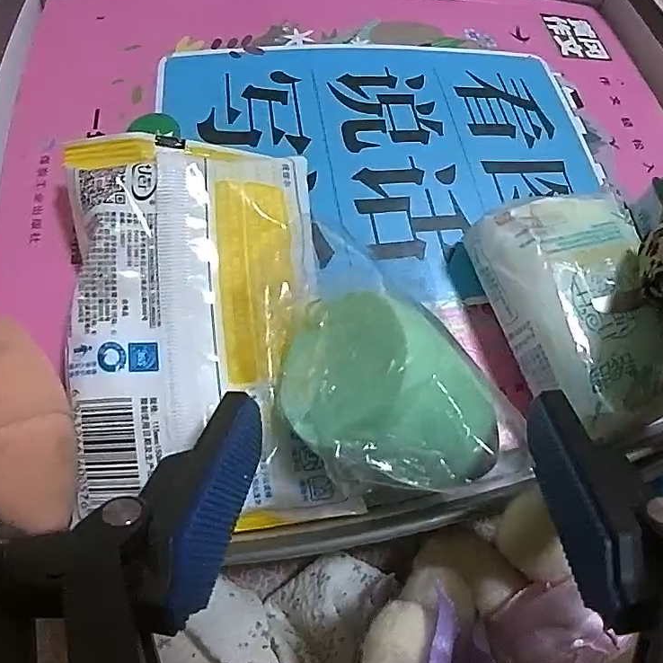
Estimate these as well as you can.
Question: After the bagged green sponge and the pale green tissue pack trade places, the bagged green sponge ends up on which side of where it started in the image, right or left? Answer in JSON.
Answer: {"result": "right"}

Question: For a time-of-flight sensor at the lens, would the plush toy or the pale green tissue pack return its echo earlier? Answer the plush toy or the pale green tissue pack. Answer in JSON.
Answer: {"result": "the plush toy"}

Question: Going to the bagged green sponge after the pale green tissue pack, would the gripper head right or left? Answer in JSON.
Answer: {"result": "left"}

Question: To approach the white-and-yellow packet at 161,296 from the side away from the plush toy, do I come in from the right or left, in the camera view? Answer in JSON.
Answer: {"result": "left"}

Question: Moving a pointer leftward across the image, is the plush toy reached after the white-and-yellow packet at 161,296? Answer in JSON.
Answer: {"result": "no"}

